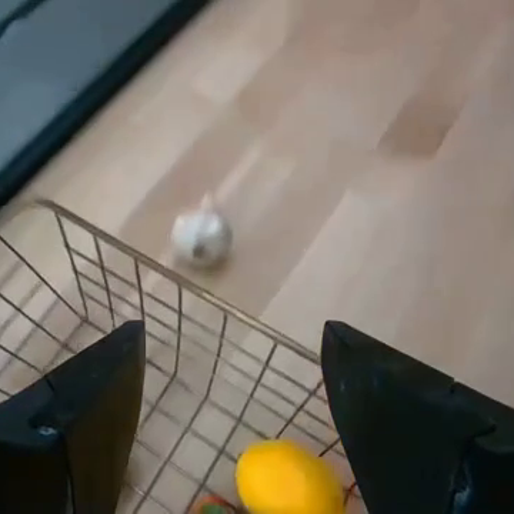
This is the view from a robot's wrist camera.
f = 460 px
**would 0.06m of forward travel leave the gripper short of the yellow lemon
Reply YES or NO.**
YES

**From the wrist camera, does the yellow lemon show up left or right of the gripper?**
In the photo, the yellow lemon is found to the right of the gripper.

